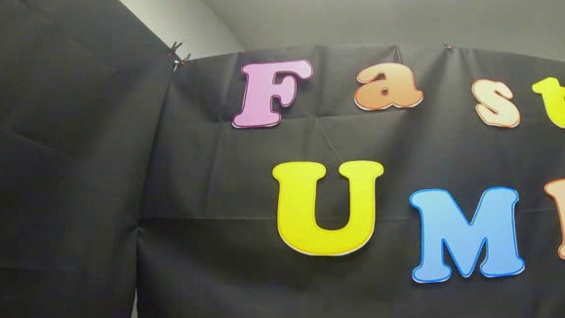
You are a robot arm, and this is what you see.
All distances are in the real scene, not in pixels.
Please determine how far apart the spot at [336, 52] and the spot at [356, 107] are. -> The distance is about 32.6 cm.
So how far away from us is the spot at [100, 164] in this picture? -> 84.7 cm or so.
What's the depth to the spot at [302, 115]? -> It's 100.4 cm away.
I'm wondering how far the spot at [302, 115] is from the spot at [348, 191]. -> Straight line: 32.7 cm.
